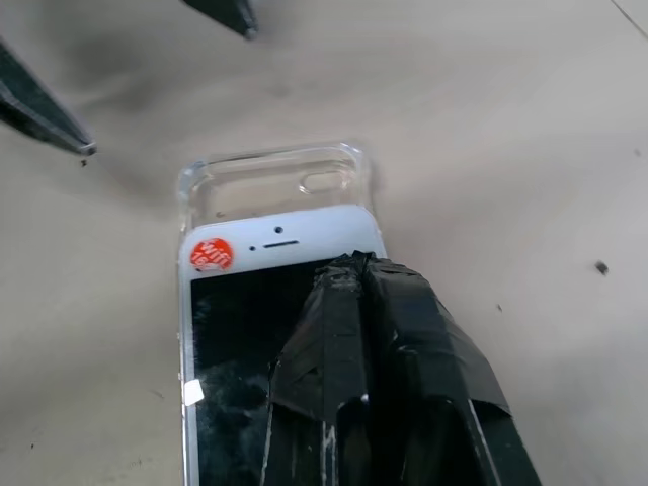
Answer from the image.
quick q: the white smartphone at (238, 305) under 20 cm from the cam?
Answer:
yes
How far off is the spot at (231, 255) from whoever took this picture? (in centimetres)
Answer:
It's about 11.2 cm away.
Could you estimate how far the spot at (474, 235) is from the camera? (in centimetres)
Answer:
The depth is 12.2 cm.
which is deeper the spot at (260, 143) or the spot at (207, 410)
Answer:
The spot at (260, 143) is more distant.
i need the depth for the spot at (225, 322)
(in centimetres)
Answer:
Estimated at 10.6 cm.
